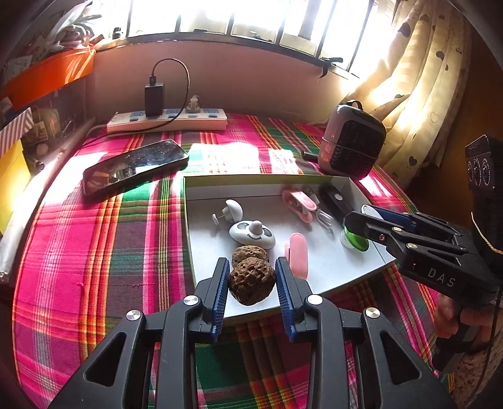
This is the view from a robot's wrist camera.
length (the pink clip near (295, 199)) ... 4.6 cm.
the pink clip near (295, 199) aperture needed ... 2.6 cm.
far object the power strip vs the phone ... The power strip.
